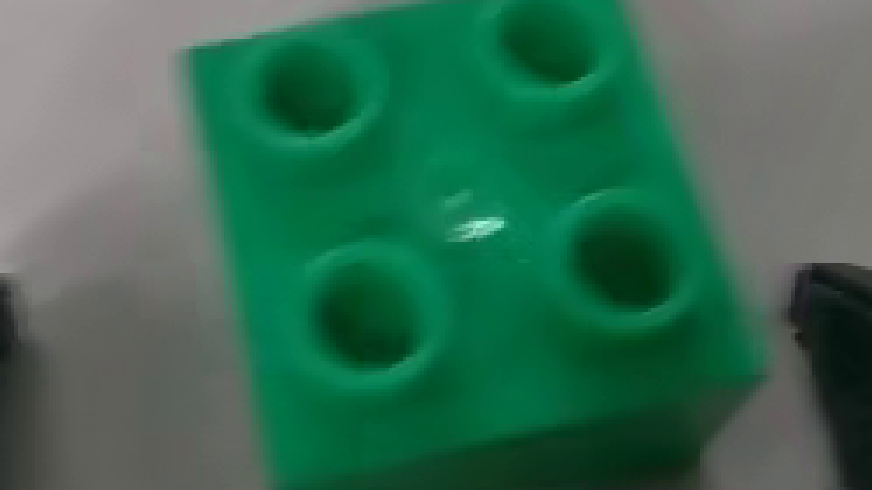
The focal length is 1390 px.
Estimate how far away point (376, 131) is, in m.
0.10
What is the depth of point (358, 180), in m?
0.09
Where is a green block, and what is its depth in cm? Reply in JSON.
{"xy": [492, 309], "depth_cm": 9.0}
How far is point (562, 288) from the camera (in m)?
0.09
